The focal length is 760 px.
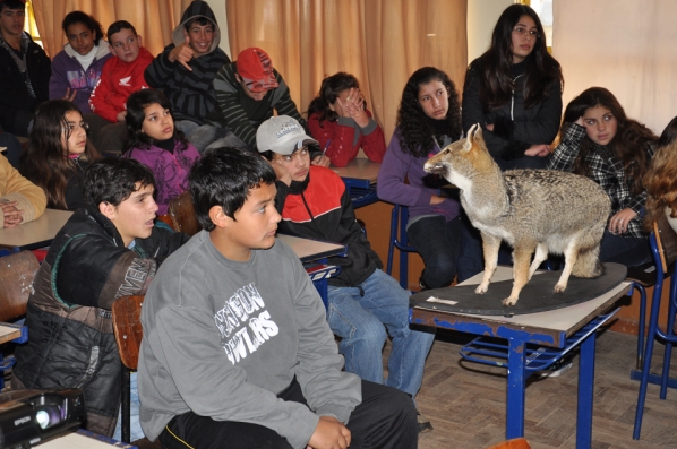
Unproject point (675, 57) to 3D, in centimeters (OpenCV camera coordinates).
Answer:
(198, -99, 446)

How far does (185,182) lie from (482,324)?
2151mm

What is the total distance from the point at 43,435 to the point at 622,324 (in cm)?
399

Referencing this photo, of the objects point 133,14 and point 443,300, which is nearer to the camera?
point 443,300

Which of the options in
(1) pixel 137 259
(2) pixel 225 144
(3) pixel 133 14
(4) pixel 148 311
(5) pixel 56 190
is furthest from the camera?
(3) pixel 133 14

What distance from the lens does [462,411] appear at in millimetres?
3542

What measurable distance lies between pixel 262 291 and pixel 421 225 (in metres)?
2.14

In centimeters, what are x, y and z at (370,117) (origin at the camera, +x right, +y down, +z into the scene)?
(23, -76, 537)

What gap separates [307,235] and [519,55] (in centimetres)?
172

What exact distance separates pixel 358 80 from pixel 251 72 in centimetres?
88

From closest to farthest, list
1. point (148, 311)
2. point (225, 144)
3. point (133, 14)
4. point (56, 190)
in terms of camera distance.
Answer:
point (148, 311) → point (56, 190) → point (225, 144) → point (133, 14)

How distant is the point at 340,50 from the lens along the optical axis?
5.51 m

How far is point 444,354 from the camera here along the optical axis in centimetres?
425

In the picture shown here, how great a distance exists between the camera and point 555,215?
2429 millimetres

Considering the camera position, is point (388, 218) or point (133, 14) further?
point (133, 14)

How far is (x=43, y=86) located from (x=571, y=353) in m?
4.71

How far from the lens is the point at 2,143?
191 inches

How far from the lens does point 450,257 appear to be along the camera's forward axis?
406 centimetres

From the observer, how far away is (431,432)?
10.9 ft

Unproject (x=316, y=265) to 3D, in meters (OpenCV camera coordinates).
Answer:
(-0.09, 0.17, 3.09)

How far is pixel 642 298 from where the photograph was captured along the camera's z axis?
3653mm

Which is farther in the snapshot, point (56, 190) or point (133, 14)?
point (133, 14)

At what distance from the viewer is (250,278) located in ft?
7.00
